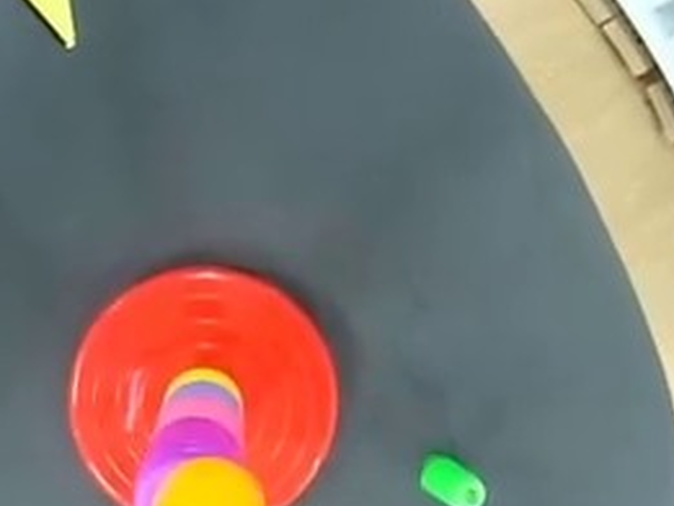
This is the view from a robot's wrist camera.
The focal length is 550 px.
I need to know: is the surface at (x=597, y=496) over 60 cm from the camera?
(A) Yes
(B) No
B

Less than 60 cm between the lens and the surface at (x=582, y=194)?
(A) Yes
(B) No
A

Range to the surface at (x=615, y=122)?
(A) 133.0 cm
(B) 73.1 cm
A

